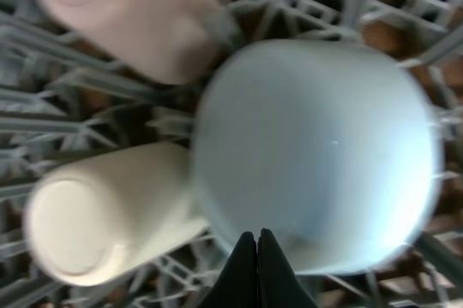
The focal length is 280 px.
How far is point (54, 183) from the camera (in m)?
0.124
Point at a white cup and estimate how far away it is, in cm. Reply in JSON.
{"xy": [111, 214], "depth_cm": 11.8}
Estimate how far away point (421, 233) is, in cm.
16.9
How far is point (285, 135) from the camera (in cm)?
11.1
